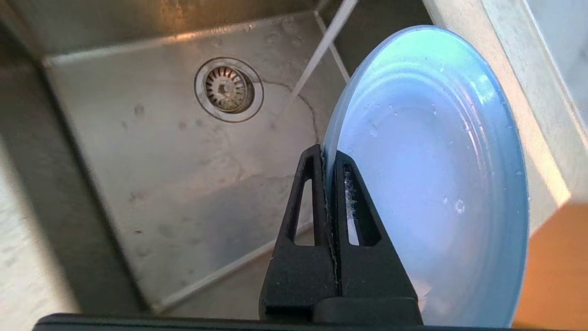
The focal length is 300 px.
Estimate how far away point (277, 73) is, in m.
0.543
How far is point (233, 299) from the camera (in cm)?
41.4
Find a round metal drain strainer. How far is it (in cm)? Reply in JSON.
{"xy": [227, 82], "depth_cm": 49.8}
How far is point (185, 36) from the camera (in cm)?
47.8
